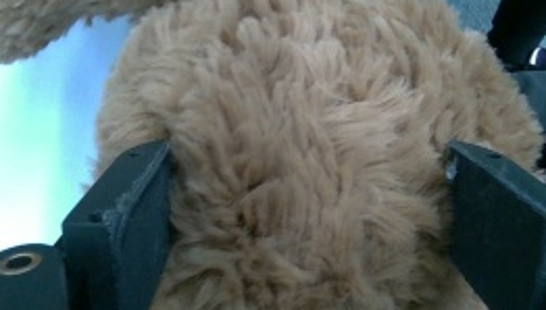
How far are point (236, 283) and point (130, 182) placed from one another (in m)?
0.03

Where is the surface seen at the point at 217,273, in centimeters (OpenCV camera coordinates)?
(-1.1, 2.3, 8.9)

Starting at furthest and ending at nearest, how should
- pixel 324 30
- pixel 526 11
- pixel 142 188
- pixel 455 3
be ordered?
pixel 455 3 → pixel 526 11 → pixel 324 30 → pixel 142 188

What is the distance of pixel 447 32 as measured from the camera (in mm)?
108

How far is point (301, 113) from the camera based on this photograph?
0.308 feet

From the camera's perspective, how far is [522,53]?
0.47 meters

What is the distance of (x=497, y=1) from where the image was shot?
106.3cm

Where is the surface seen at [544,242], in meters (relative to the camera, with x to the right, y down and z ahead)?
(0.040, 0.013, 0.068)

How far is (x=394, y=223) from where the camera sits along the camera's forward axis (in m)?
0.09

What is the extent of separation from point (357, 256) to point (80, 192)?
5.91 inches

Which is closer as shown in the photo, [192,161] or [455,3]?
[192,161]

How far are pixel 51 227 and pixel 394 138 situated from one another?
16.0 cm

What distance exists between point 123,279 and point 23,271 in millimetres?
14

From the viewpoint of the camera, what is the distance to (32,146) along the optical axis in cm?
20.5

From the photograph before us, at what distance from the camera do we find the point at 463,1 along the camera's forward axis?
1.06m

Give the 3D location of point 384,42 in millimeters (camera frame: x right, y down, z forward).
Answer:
(25, -25, 101)

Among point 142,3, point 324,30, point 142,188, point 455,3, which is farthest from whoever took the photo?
point 455,3

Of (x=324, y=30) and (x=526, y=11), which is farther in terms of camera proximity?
(x=526, y=11)

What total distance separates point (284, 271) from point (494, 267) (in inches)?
1.48

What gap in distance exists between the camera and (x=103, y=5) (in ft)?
0.45

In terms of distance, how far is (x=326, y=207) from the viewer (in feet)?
0.30

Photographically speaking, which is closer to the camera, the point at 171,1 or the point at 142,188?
the point at 142,188

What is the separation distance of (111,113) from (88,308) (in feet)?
0.15
